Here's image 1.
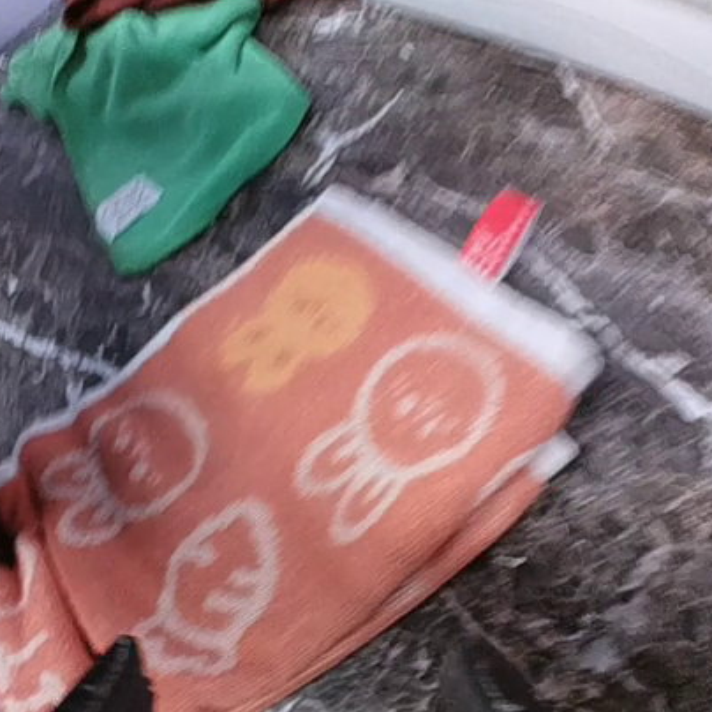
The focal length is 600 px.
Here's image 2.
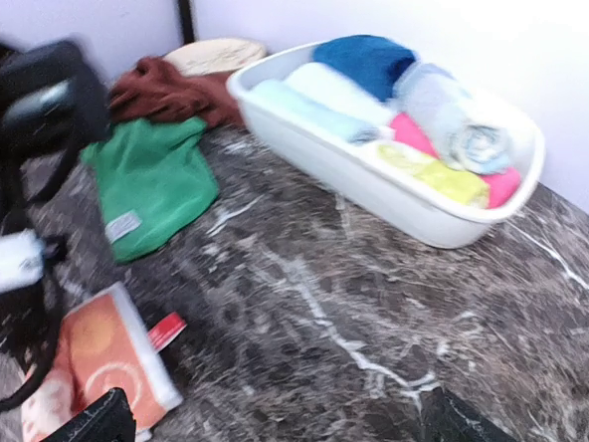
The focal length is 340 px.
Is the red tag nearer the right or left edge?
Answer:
Left.
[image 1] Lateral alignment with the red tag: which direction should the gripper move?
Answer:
Right.
